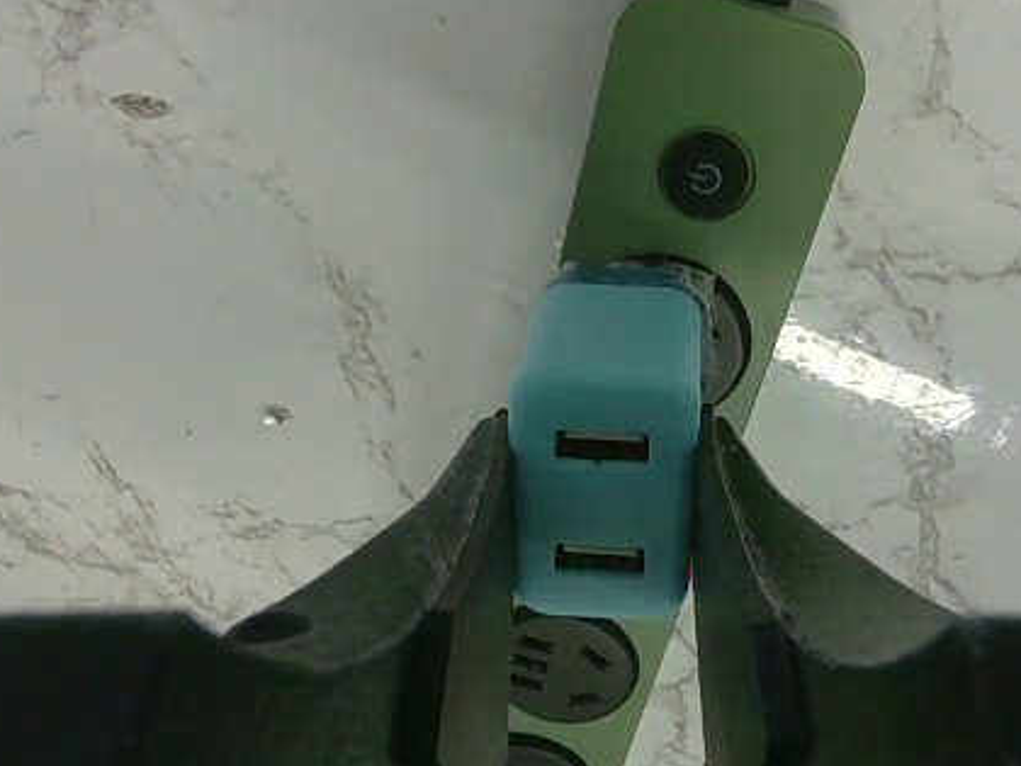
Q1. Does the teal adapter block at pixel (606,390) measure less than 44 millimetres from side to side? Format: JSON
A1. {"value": true}

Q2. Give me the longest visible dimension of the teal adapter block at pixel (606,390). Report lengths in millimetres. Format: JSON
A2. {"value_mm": 53}

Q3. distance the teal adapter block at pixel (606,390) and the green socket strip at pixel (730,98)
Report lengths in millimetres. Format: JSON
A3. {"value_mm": 66}

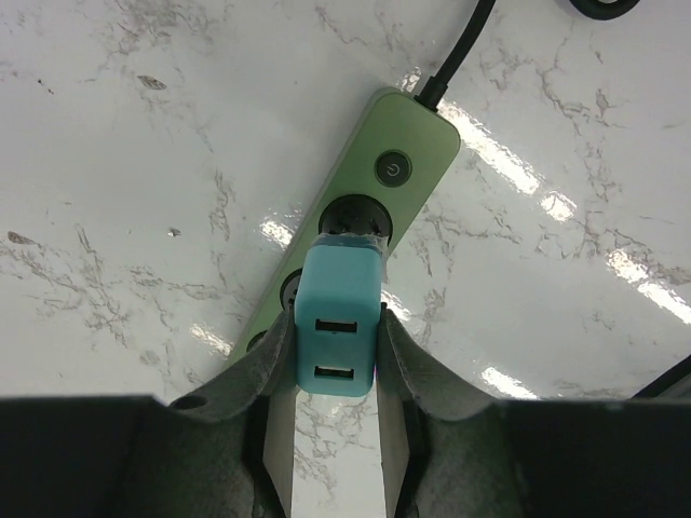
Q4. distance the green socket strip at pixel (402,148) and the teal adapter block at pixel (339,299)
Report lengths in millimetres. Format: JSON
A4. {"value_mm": 97}

